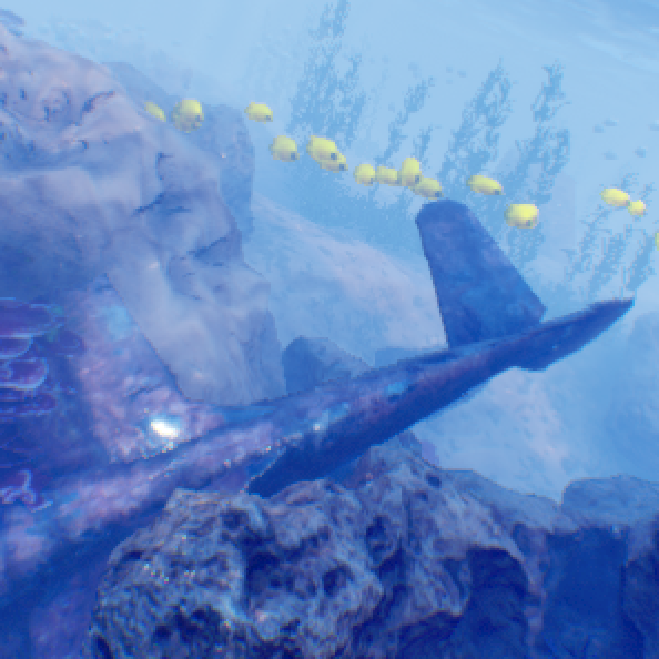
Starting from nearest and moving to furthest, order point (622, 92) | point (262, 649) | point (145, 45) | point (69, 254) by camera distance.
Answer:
point (262, 649), point (69, 254), point (145, 45), point (622, 92)

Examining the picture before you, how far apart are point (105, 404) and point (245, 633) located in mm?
3410

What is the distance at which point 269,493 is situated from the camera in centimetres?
688

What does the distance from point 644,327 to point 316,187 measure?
12572 mm

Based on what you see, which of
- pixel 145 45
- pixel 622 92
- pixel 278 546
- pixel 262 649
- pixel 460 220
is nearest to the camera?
pixel 262 649

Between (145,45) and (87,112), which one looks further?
(145,45)

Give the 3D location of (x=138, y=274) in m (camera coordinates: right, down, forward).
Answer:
(-2.56, -0.82, 9.74)

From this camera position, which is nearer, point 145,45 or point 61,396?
point 61,396

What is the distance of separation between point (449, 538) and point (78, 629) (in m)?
3.54

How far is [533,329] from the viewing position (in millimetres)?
9341

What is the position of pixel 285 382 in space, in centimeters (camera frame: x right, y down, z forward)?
(-74, 81, 1274)

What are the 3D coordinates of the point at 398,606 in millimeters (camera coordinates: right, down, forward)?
(590, 2219, 6374)

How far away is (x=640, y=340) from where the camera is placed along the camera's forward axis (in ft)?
76.7

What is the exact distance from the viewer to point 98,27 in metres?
41.2

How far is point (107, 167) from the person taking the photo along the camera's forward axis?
9.77m

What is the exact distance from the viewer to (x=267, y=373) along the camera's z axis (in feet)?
38.7

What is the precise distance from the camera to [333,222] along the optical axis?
25263 millimetres

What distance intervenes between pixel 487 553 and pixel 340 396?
7.51 ft

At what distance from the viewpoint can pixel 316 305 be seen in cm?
1777

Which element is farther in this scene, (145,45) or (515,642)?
(145,45)

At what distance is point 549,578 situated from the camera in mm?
7930

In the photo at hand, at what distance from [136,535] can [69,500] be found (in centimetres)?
147

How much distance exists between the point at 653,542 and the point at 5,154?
8.78 m
